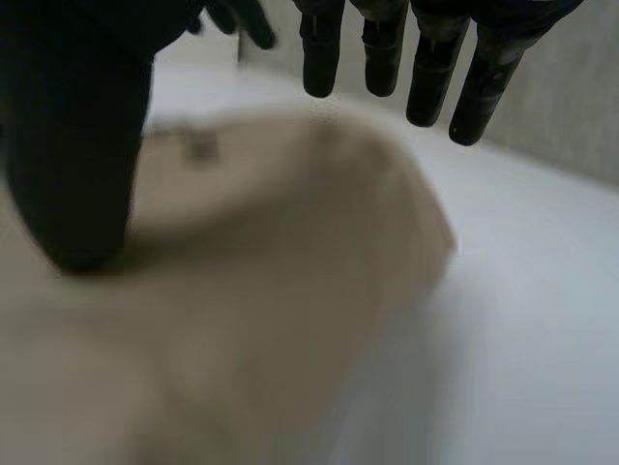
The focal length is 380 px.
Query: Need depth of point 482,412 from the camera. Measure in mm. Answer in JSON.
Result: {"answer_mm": 251}
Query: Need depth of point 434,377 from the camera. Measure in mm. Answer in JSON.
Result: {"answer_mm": 271}
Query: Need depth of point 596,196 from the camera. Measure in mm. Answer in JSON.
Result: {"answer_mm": 484}
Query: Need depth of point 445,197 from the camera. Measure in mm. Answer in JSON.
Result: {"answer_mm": 462}
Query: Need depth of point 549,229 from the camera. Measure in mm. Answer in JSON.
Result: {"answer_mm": 422}
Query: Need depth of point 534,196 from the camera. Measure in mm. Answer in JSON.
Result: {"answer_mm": 475}
